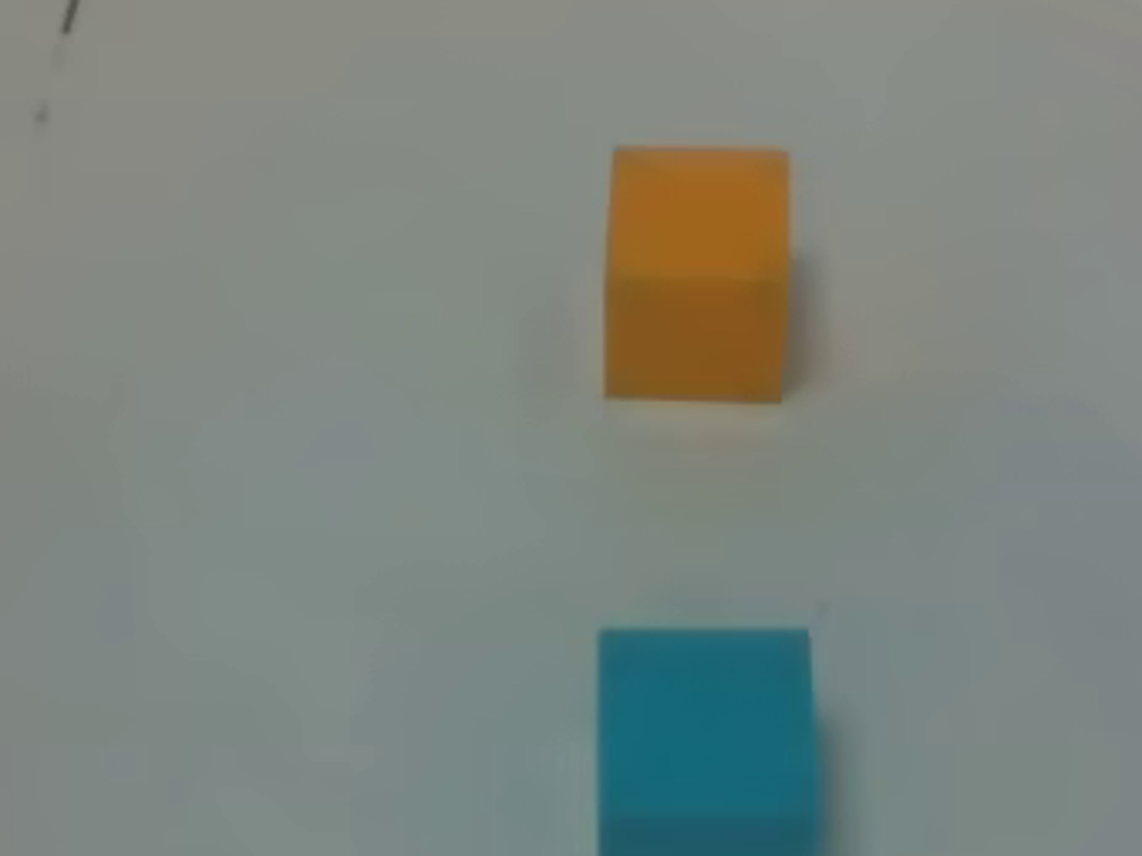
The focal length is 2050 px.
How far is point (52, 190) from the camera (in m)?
0.509
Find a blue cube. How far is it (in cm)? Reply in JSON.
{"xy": [709, 766], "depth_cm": 36.7}
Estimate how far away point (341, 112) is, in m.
0.528
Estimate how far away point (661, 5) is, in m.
0.554
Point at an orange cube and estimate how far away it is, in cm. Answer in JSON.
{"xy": [702, 267], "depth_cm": 44.2}
